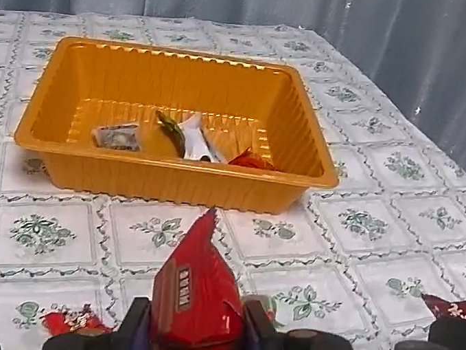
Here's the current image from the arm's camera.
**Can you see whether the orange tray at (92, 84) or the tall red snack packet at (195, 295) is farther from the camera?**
I'd go with the orange tray.

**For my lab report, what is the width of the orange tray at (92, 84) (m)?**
Close to 0.273 m.

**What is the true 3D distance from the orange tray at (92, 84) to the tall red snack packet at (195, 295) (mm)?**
That's roughly 468 mm.

